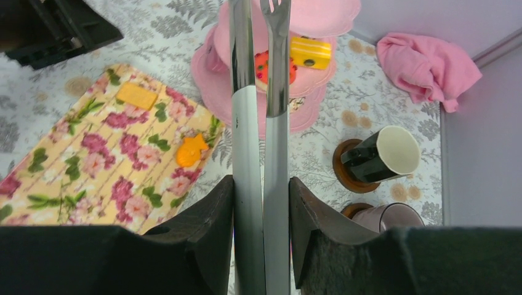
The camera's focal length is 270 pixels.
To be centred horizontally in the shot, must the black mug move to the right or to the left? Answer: Left
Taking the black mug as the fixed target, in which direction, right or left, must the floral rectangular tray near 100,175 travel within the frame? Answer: Right
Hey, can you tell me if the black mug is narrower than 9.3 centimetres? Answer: Yep
